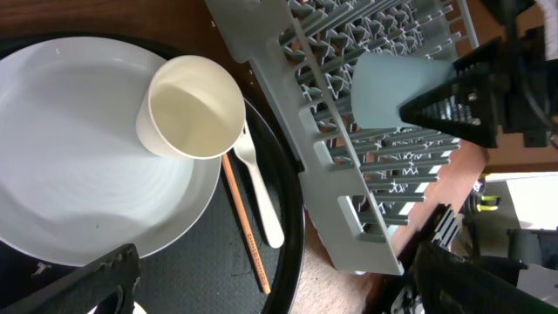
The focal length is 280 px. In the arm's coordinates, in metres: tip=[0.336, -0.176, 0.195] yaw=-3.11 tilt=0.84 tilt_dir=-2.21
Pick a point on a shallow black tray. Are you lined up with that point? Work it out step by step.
Shallow black tray: pixel (198, 279)
Going straight down, the gripper lands at: (150, 223)
Error right in the picture ≈ 0.049 m
Error up in the picture ≈ -0.057 m
Picture right, in the arm's axes = (cos(yaw), sin(yaw)) = (cos(-3.11), sin(-3.11)) = (-1.000, -0.032)
Picture up, in the arm's axes = (-sin(yaw), cos(yaw)) = (0.032, -1.000)
Move = error right · picture right + error up · picture up = 0.049 · (-1.000, -0.032) + (-0.057) · (0.032, -1.000) = (-0.051, 0.055) m
New position = tip + move = (0.336, -0.176) + (-0.051, 0.055) = (0.285, -0.121) m
Distance to move = √((-0.051)² + 0.055²) = 0.075 m
Lined up (within 0.02 m)? 0.075 ≥ 0.02, so no
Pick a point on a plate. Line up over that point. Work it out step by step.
Plate: pixel (96, 195)
Going straight down, the gripper lands at: (150, 223)
Error right in the picture ≈ -0.045 m
Error up in the picture ≈ 0.023 m
Picture right, in the arm's axes = (cos(yaw), sin(yaw)) = (cos(-3.11), sin(-3.11)) = (-1.000, -0.032)
Picture up, in the arm's axes = (-sin(yaw), cos(yaw)) = (0.032, -1.000)
Move = error right · picture right + error up · picture up = -0.045 · (-1.000, -0.032) + 0.023 · (0.032, -1.000) = (0.046, -0.022) m
New position = tip + move = (0.336, -0.176) + (0.046, -0.022) = (0.382, -0.198) m
Distance to move = √(0.046² + (-0.022)²) = 0.051 m
Lined up before moving (within 0.02 m)? 0.051 ≥ 0.02, so no
